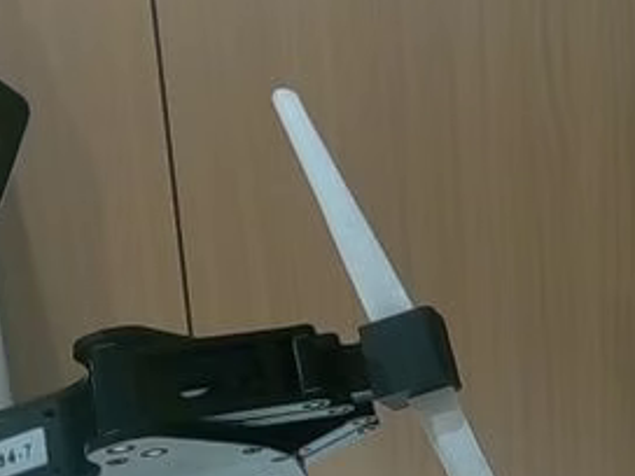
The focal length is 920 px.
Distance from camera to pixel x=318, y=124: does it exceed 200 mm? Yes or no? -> yes
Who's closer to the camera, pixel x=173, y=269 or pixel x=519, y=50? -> pixel x=519, y=50
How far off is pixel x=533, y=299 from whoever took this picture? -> roughly 458 mm
